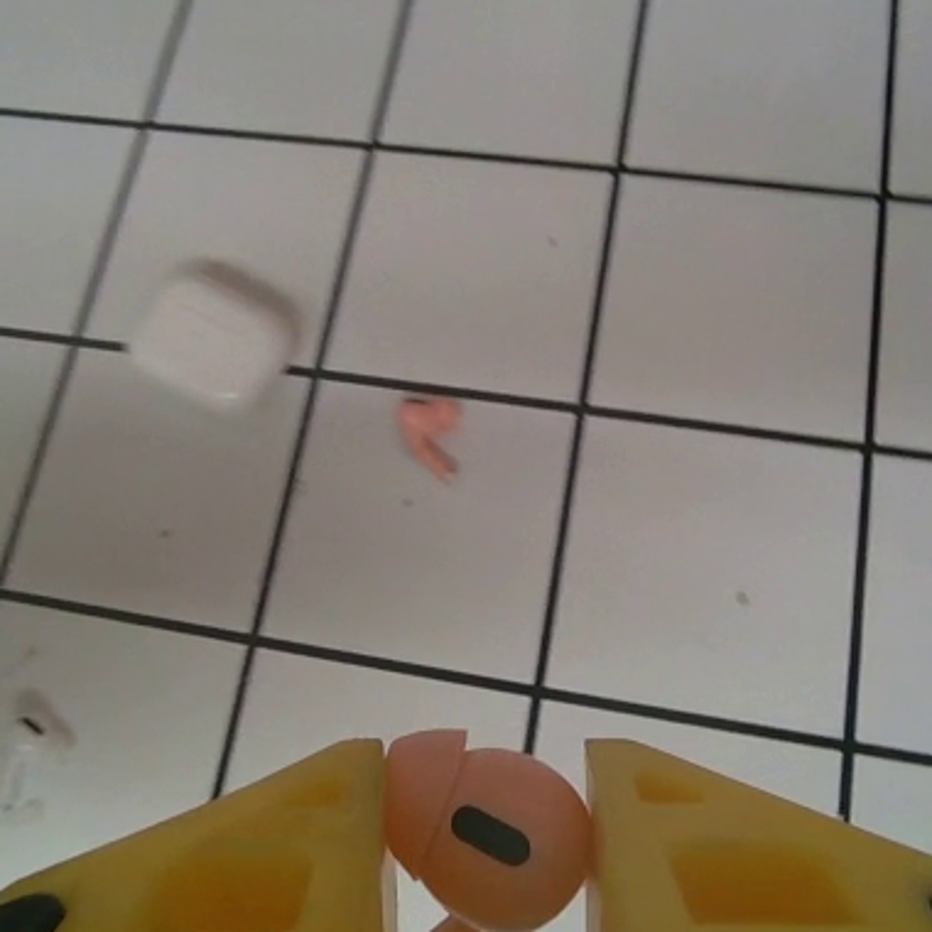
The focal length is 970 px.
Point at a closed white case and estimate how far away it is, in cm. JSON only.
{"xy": [214, 337], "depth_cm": 35.6}
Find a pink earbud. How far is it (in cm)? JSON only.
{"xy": [484, 827], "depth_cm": 8.1}
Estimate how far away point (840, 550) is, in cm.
32.5
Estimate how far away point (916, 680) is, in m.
0.31
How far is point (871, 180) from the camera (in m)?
0.37
